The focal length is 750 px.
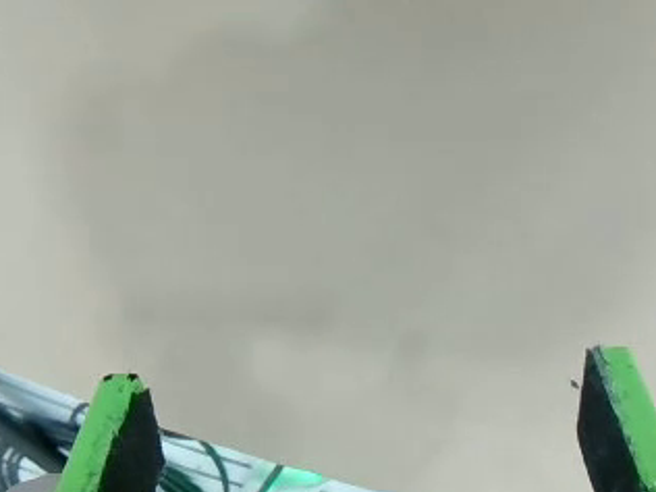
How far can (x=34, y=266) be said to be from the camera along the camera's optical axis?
296 mm

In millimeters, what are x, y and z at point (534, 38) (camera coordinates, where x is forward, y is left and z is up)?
(215, -62, 62)

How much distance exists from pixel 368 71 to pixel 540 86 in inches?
2.13

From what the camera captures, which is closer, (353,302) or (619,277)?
(619,277)

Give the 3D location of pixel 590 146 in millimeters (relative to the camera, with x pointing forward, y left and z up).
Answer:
(234, -86, 32)

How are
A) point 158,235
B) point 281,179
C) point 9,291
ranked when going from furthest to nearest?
point 9,291 > point 158,235 > point 281,179

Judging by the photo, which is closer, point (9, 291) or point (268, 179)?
point (268, 179)

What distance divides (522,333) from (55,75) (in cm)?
19.7

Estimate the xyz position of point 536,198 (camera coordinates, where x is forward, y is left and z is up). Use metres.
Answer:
(0.248, -0.071, 0.016)

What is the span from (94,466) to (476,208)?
0.579 feet

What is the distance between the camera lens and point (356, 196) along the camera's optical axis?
0.841 ft

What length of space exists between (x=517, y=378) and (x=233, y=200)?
137mm

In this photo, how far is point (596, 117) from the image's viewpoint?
0.746 feet

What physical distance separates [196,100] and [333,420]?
158 mm

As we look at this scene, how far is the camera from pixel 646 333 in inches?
10.92

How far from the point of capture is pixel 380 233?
0.868 ft

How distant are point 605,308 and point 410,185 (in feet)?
0.30

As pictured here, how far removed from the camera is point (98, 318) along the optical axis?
308 millimetres

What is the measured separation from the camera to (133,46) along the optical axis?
0.23 m

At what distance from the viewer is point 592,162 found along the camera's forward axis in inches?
9.34

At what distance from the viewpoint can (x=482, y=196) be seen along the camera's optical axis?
0.821 feet

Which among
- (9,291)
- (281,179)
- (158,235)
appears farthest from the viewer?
(9,291)
